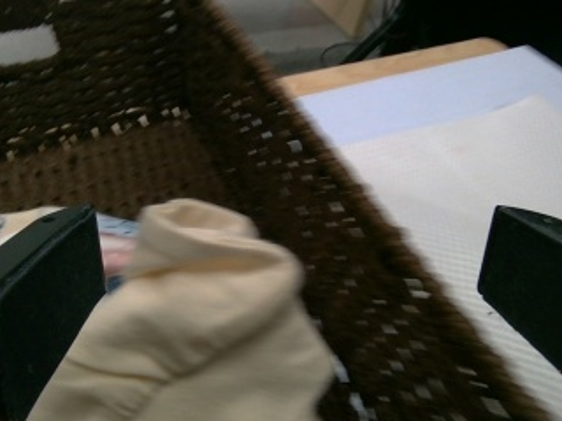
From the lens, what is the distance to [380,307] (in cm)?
17.5

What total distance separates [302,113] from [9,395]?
0.540 ft

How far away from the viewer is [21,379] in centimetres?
6.0

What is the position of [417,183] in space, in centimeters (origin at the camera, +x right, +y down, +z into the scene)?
(11.6, -2.3, 33.6)

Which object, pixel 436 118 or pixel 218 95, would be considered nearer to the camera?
pixel 218 95

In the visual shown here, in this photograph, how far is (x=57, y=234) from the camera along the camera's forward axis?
72mm

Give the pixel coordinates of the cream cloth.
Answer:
[213, 325]

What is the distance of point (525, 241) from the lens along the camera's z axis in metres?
0.082

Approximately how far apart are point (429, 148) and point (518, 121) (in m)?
0.129

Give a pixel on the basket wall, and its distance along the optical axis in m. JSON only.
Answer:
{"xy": [301, 174], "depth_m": 0.200}

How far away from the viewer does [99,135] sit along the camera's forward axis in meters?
0.309

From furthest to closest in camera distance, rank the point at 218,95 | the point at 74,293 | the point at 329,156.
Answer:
the point at 218,95 → the point at 329,156 → the point at 74,293

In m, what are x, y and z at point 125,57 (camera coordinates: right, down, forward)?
(-0.121, -0.120, 0.287)

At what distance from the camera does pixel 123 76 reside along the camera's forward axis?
0.974 ft

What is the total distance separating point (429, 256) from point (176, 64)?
0.252m

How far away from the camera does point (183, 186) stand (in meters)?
0.291

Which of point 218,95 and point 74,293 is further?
point 218,95

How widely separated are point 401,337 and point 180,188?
0.628ft

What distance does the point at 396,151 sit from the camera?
0.357m
